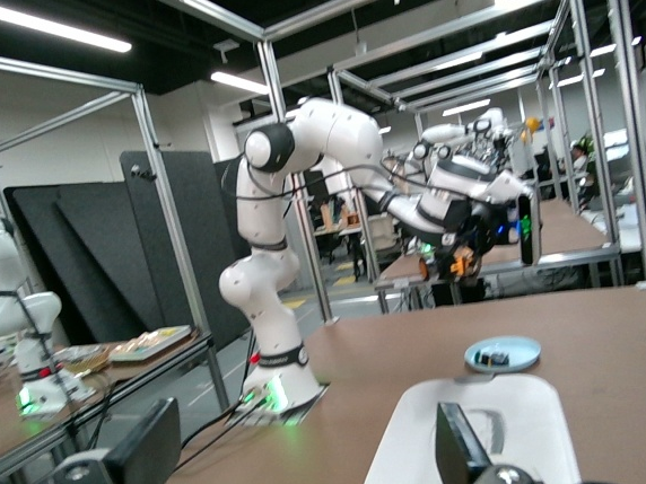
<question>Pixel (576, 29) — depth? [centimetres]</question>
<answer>188.2 centimetres</answer>
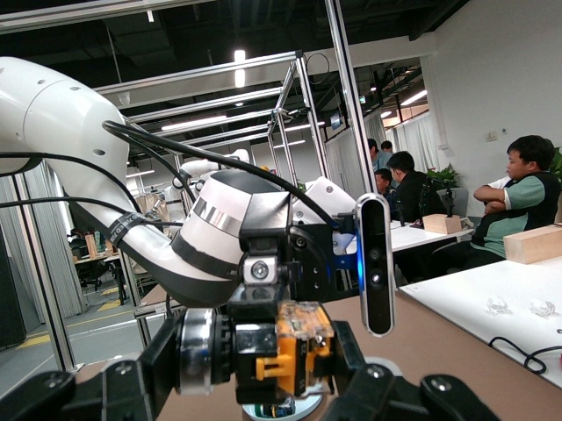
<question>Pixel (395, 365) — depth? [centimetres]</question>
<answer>73.5 centimetres</answer>
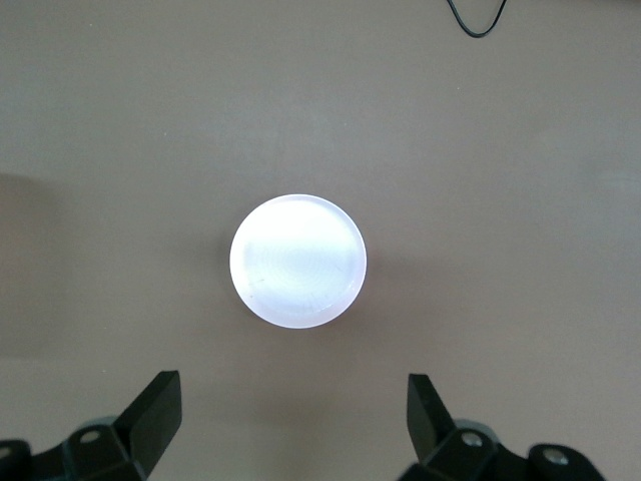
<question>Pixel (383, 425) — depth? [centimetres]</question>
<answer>58.2 centimetres</answer>
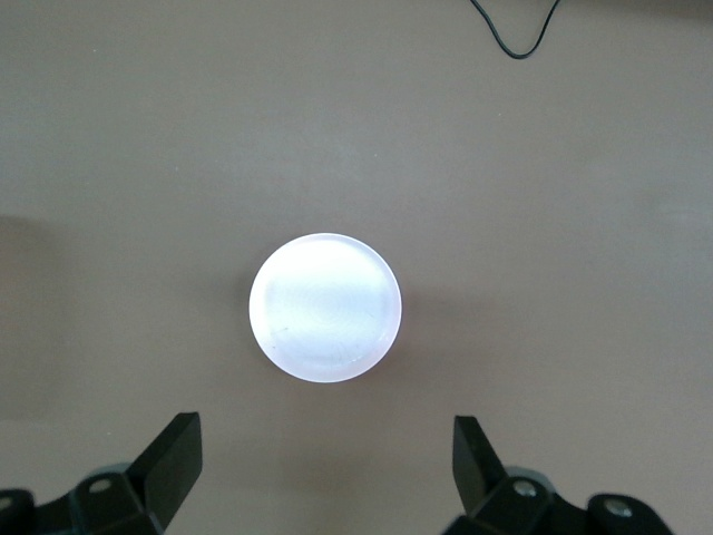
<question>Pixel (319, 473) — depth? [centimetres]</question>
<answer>56.7 centimetres</answer>
